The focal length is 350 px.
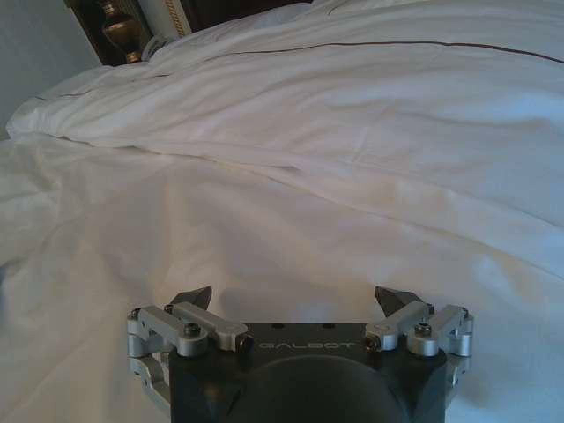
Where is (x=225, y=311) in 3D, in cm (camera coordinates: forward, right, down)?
(22.9, -3.5, 6.4)

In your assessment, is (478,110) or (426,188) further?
(478,110)

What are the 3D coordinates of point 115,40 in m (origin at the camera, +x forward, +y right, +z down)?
(2.080, -0.984, -1.062)

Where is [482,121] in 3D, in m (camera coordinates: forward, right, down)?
(0.250, 0.149, -0.068)

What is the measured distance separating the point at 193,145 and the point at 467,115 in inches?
11.88

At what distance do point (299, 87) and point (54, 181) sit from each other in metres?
0.45

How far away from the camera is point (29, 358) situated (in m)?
0.25

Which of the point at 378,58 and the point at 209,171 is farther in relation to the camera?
the point at 209,171

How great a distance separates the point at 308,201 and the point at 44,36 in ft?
11.60

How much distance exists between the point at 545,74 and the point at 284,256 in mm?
248

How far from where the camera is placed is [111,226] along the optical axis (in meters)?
0.36

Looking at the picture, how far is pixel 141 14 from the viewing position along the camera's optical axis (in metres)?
2.22

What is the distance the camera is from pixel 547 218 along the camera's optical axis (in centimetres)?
19.8

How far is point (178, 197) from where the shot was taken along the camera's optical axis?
368 millimetres

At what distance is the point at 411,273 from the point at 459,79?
176 mm

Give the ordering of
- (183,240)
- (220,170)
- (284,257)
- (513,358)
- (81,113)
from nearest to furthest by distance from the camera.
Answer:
(513,358), (284,257), (183,240), (220,170), (81,113)

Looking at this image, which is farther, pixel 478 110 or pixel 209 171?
pixel 209 171

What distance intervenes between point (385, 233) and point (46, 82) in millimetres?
3534

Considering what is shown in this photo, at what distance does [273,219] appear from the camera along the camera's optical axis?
291 mm

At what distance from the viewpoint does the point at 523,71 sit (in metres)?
0.27

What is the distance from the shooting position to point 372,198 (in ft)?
0.85

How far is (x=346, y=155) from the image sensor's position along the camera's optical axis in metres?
0.27

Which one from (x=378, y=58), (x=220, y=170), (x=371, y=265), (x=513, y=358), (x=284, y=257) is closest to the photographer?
(x=513, y=358)
